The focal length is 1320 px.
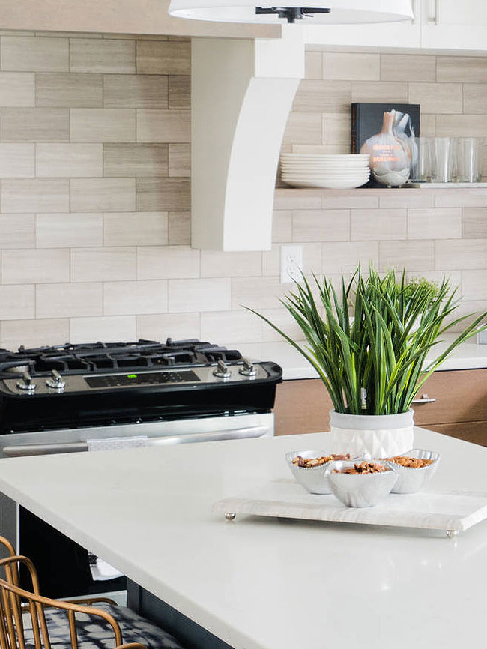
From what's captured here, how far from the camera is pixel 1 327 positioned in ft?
13.3

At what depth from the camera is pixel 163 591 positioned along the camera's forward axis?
1.82 m

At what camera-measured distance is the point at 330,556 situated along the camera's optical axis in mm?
1975

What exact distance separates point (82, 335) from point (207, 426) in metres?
0.67

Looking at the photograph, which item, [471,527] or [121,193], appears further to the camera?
[121,193]

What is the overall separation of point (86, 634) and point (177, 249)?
2.14m

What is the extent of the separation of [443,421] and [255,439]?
137cm

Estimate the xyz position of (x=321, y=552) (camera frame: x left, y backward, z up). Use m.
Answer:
(-0.11, -1.99, -0.34)

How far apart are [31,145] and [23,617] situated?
1.99m

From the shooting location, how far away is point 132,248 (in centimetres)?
420

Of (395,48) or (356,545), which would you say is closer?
(356,545)

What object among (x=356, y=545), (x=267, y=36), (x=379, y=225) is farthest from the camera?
(x=379, y=225)

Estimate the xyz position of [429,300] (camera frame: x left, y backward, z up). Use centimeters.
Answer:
(-33, -234, 4)

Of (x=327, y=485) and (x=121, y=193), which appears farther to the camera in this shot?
(x=121, y=193)

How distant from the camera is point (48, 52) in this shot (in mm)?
4020

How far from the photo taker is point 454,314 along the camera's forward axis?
15.5 ft

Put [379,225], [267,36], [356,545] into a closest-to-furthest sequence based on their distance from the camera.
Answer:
1. [356,545]
2. [267,36]
3. [379,225]

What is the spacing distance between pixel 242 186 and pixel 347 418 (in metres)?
1.89

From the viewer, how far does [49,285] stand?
13.4ft

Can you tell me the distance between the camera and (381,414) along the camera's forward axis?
2280mm

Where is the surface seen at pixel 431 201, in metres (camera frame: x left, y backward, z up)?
(-0.66, -4.65, 0.43)

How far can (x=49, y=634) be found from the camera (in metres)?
2.26

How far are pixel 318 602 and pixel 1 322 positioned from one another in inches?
96.9
